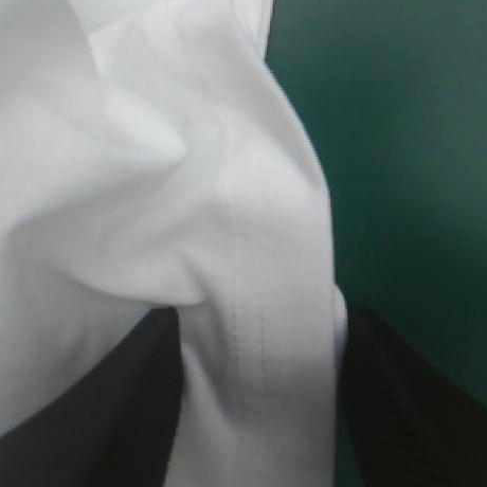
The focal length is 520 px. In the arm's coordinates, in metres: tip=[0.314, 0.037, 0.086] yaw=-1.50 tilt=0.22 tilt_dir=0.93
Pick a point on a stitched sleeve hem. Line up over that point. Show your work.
Stitched sleeve hem: pixel (253, 296)
Where the gripper would land: (257, 345)
Error right in the picture ~ 0.000 m
Error up in the picture ~ 0.013 m
Picture right, in the arm's axes = (cos(yaw), sin(yaw)) = (cos(-1.50), sin(-1.50)) = (0.071, -0.997)
Picture up, in the arm's axes = (-sin(yaw), cos(yaw)) = (0.997, 0.071)
Move = error right * picture right + error up * picture up = 0.000 * (0.071, -0.997) + 0.013 * (0.997, 0.071) = (0.013, 0.001) m
New position = tip + move = (0.314, 0.037) + (0.013, 0.001) = (0.327, 0.038) m
Distance to move = sqrt(0.013**2 + 0.001**2) = 0.013 m
Already lined up (within 0.02 m)? 0.013 < 0.02, so yes
